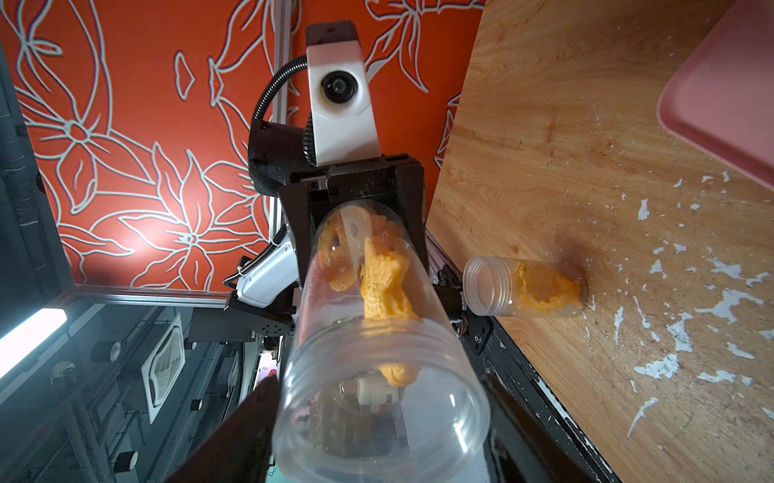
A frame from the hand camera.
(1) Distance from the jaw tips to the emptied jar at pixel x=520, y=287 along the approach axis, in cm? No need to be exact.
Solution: 18 cm.
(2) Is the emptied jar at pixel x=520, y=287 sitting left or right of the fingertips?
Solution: Right.
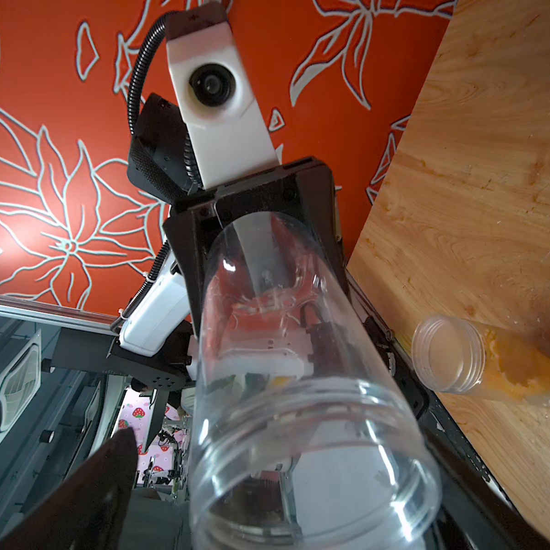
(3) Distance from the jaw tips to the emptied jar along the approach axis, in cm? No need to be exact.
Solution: 13 cm.
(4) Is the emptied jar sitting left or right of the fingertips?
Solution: Right.
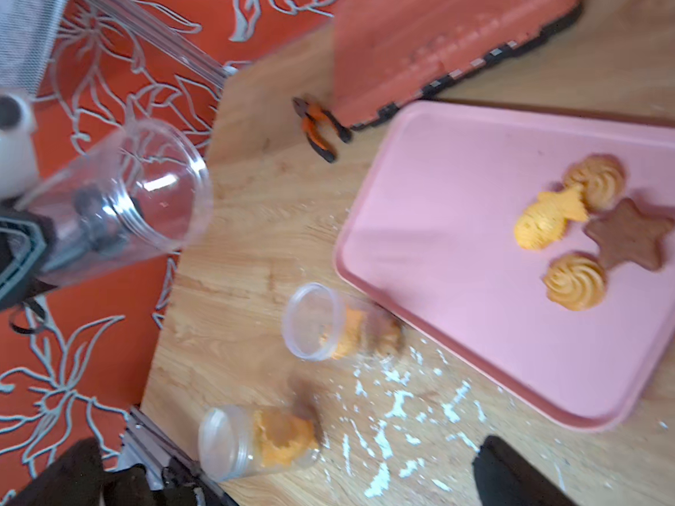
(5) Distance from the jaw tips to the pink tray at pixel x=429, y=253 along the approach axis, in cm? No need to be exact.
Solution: 30 cm.
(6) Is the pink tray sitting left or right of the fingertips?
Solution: Right.
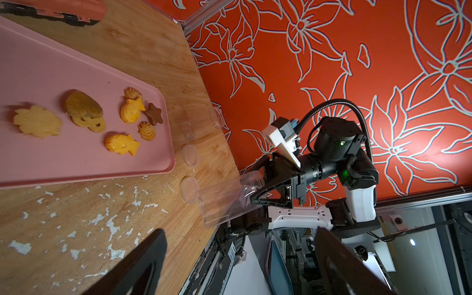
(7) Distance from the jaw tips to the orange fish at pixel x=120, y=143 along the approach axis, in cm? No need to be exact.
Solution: 21 cm.
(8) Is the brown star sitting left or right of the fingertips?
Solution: Left.
